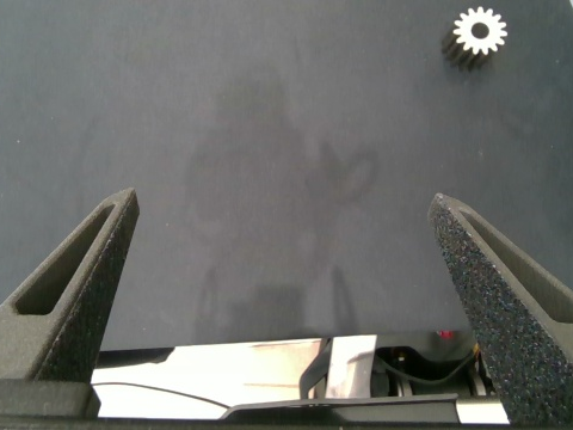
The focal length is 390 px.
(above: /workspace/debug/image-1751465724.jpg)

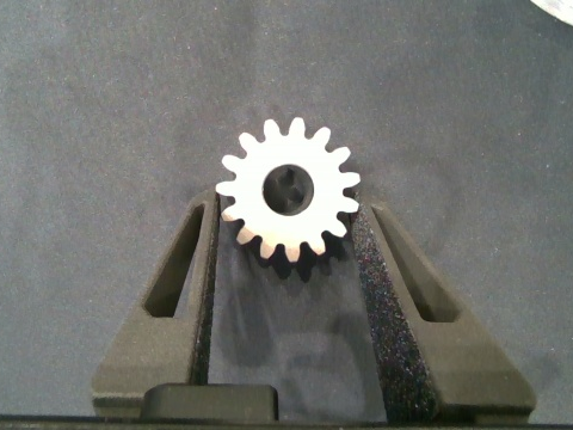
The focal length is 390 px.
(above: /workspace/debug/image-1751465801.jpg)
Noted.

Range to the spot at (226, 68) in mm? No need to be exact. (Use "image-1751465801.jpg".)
134 mm.
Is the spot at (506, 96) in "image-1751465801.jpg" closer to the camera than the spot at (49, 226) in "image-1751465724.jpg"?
Yes.
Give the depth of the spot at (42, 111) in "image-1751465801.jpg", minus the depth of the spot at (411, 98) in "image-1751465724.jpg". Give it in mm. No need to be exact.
-223 mm.
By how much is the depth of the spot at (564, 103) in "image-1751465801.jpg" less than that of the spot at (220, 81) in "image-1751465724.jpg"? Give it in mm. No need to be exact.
200 mm.
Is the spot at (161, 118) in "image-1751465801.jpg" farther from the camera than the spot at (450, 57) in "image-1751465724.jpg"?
No.
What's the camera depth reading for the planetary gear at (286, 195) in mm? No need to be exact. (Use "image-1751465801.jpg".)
137 mm.
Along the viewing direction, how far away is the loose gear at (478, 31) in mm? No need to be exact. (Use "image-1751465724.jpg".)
341 mm.
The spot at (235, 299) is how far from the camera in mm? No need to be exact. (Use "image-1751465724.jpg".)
324 mm.
